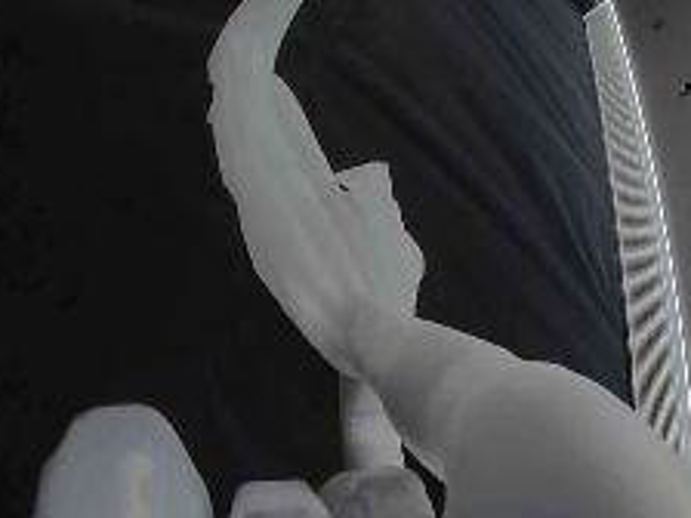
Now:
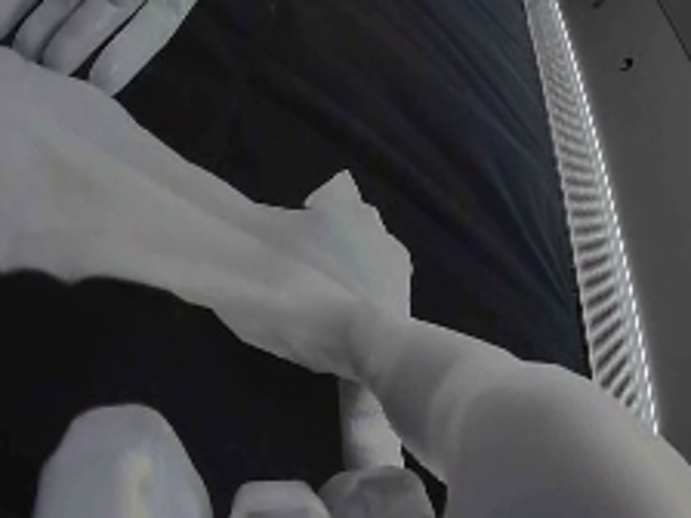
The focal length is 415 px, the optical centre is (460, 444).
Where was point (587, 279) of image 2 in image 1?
[635, 298]
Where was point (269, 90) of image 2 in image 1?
[342, 71]
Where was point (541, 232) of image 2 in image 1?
[593, 248]
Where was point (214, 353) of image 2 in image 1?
[275, 320]
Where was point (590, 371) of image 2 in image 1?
[631, 392]
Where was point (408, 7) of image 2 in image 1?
[476, 10]
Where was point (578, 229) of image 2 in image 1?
[628, 249]
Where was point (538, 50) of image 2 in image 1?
[597, 68]
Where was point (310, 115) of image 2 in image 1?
[380, 101]
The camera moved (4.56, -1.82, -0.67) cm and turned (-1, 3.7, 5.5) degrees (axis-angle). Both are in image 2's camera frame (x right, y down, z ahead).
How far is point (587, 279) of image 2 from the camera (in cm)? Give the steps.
Match in image 1: (635, 298)
Lens distortion: too large to triangulate
Estimated depth ≈ 164.3 cm
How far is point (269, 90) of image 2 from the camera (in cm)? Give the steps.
Match in image 1: (342, 71)
Lens distortion: too large to triangulate
Estimated depth ≈ 66.9 cm
